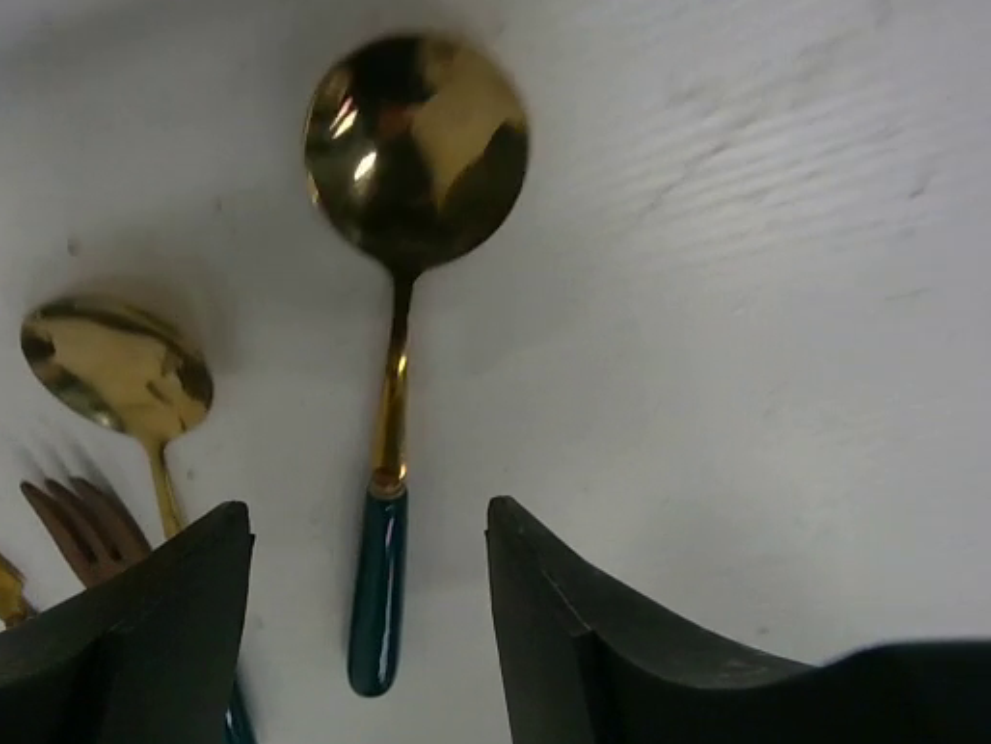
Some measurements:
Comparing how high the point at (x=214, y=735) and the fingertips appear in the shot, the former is lower.
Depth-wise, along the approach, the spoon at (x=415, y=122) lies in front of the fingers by 1.8 inches.
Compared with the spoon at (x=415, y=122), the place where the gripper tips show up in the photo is lower.
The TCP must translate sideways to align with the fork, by 2.9 inches to the left.
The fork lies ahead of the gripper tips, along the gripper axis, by 1.0 inches.
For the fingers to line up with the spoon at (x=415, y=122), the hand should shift 0.4 inches to the right.
